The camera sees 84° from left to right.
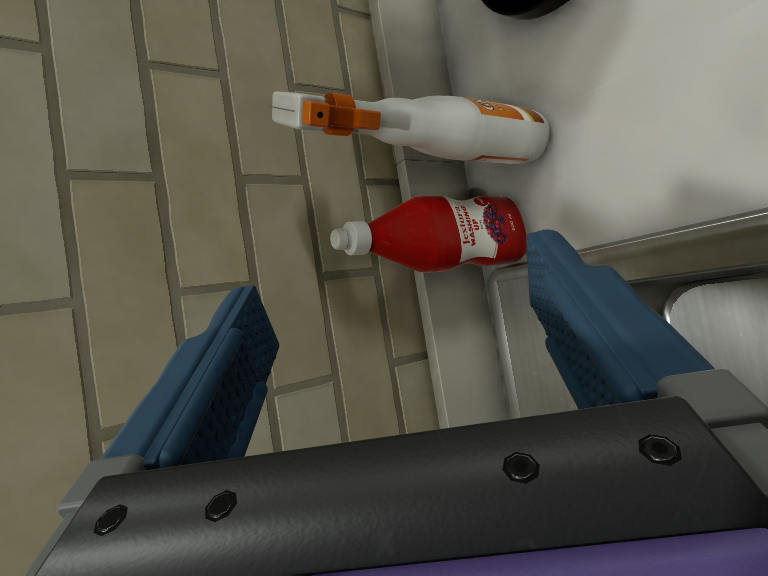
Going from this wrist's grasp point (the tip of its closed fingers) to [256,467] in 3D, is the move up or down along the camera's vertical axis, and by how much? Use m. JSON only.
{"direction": "down", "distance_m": 0.026}

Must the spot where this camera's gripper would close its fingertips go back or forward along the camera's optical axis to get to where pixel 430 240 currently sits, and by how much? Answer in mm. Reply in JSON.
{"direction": "forward", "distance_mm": 247}

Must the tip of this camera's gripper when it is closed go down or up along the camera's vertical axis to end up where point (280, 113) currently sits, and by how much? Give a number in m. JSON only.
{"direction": "up", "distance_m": 0.139}

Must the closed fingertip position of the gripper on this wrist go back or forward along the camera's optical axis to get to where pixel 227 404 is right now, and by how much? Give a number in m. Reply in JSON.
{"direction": "back", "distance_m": 0.035}

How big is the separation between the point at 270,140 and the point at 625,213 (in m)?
0.34

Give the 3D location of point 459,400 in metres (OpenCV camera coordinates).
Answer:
(0.087, 0.130, 0.490)

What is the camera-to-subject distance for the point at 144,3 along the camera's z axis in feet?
1.26

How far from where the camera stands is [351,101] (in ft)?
1.15

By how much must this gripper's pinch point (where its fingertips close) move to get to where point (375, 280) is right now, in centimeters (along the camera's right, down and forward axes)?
(-1.3, -1.0, 32.2)

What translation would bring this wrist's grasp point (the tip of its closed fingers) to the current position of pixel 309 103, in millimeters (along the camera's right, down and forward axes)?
(-54, -127, 135)

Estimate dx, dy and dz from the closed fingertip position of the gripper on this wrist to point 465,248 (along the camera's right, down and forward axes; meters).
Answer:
(0.078, -0.041, 0.268)

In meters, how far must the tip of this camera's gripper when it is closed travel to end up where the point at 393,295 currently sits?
0.33

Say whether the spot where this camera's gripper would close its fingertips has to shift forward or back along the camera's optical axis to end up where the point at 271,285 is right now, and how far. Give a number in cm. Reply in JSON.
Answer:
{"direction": "forward", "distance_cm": 25.9}

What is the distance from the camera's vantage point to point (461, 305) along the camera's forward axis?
20.08 inches

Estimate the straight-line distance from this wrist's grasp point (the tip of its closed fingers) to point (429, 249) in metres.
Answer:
0.25

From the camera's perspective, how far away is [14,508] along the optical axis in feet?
0.98

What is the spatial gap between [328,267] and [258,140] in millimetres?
144

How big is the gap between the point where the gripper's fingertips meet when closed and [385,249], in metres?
0.24

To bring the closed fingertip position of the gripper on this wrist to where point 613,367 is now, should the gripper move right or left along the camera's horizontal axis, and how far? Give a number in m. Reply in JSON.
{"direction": "right", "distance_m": 0.042}

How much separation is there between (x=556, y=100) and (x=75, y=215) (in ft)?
1.47
